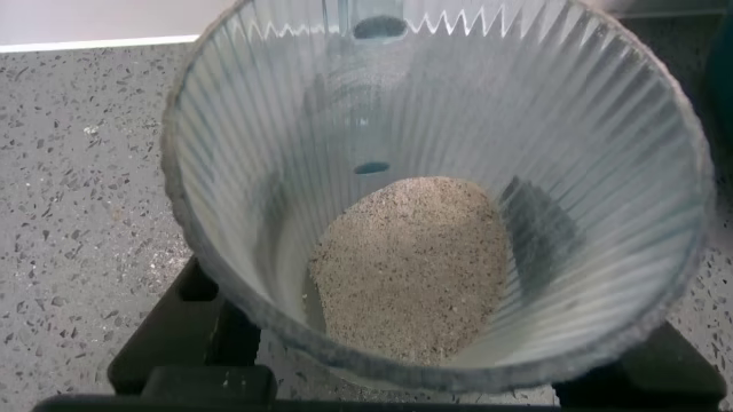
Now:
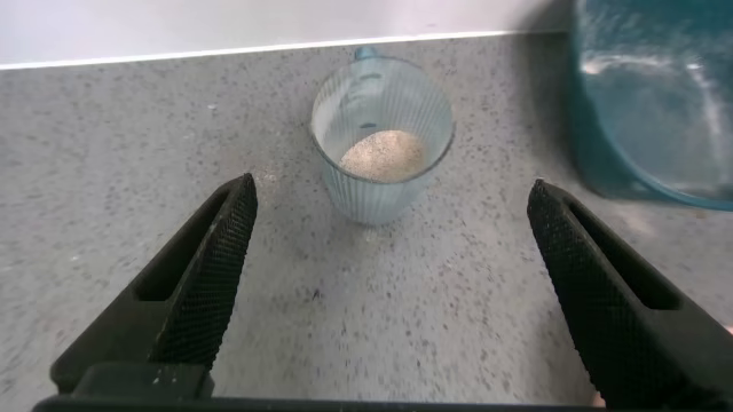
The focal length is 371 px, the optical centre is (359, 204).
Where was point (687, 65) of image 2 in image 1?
out of view
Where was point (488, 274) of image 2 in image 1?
out of view
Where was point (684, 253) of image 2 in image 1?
out of view
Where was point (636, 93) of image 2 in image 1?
out of view
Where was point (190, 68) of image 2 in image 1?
[65, 67]
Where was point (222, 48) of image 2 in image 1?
[124, 37]
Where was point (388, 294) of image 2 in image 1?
out of view
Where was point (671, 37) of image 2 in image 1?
out of view
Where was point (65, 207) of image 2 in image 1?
out of view
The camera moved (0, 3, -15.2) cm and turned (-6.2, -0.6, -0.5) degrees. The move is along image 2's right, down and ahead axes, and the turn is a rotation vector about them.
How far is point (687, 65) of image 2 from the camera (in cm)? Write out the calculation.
Match in image 1: out of view, so can't triangulate
Estimated depth: about 34.5 cm
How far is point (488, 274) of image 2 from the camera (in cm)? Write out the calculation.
Match in image 1: out of view, so can't triangulate
Estimated depth: about 28.9 cm
